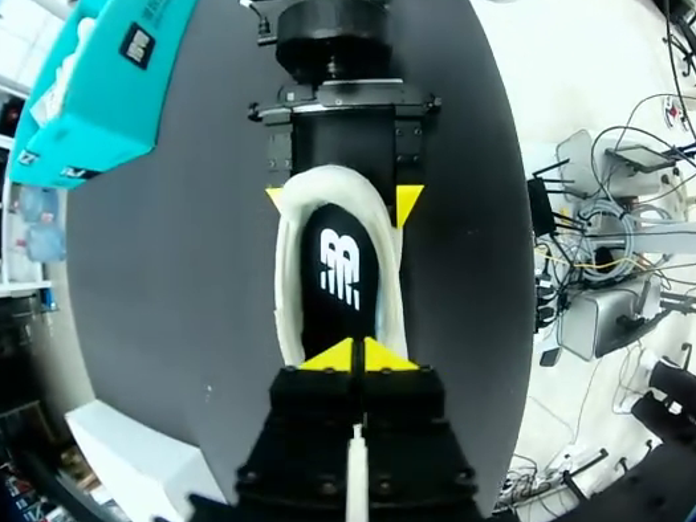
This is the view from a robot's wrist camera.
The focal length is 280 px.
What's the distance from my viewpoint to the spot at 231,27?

9.9 inches

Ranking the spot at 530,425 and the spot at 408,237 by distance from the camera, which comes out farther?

the spot at 530,425

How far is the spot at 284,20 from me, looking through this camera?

4.2 inches

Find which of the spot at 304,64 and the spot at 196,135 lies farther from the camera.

the spot at 196,135

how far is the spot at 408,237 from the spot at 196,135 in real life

10.1 inches

